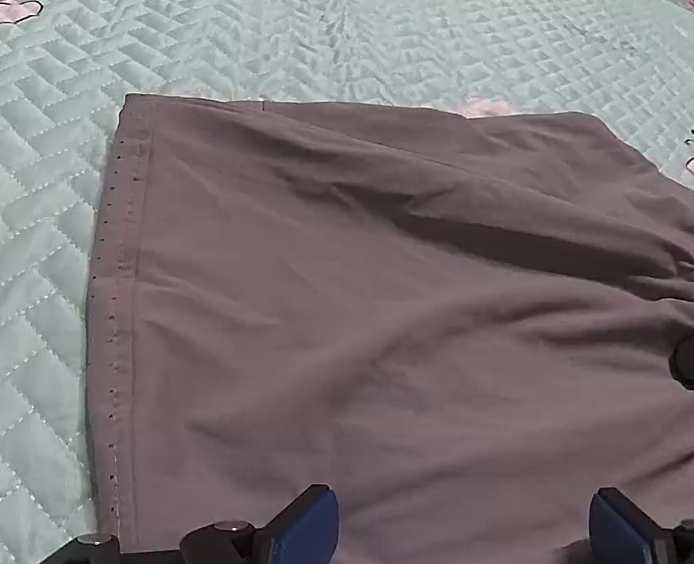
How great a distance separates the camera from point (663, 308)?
0.735ft

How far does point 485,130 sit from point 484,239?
0.10 meters

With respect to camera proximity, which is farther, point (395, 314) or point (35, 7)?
point (35, 7)

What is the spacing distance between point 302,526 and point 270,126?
163 millimetres

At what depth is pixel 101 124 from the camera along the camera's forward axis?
0.809 ft

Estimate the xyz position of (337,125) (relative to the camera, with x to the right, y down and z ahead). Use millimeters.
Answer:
(-5, -66, 261)

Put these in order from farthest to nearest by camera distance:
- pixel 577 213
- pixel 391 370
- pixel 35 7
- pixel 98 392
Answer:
1. pixel 35 7
2. pixel 577 213
3. pixel 391 370
4. pixel 98 392

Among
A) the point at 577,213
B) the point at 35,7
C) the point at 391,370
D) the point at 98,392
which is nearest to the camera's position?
the point at 98,392

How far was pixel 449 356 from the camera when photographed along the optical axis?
19.6cm

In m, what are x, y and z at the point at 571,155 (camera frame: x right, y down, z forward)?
(0.120, -0.071, 0.322)

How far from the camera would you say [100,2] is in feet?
1.07

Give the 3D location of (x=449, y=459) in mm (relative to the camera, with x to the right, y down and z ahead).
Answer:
(27, 47, 159)

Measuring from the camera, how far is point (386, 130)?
0.27m

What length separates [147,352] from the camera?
0.17 m

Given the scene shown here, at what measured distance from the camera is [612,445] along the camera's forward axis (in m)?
0.17

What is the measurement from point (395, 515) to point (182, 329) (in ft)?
0.26

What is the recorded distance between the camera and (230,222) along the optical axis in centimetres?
21.0

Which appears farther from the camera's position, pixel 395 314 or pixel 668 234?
pixel 668 234

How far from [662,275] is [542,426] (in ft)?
0.37

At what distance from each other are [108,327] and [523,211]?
0.16 metres

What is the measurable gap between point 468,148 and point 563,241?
0.08 m

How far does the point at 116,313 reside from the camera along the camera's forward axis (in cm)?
17.5

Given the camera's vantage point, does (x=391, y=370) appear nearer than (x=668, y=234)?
Yes
